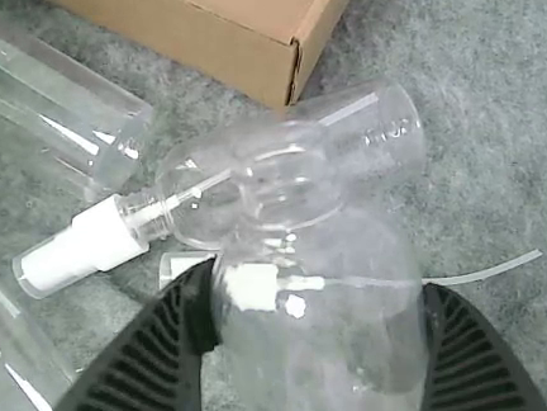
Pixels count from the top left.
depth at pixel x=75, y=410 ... 3.6 in.
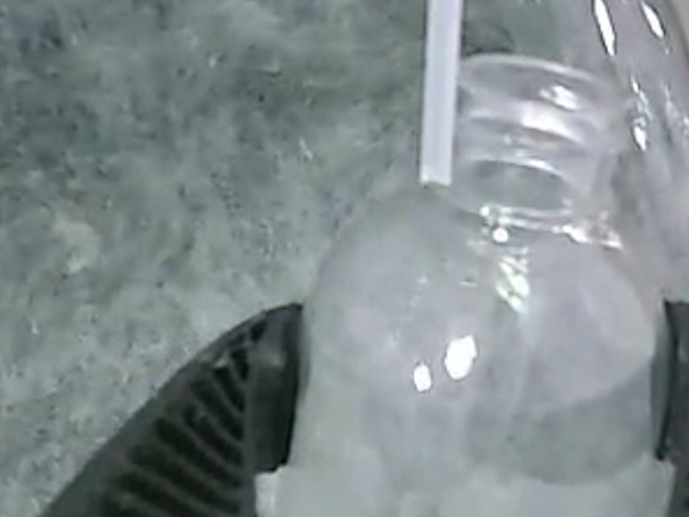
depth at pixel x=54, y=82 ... 7.2 in.
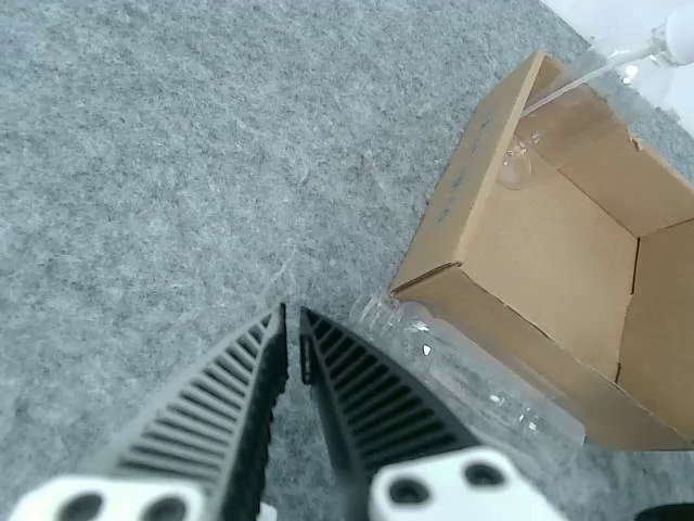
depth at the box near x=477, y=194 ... 8.8 in.
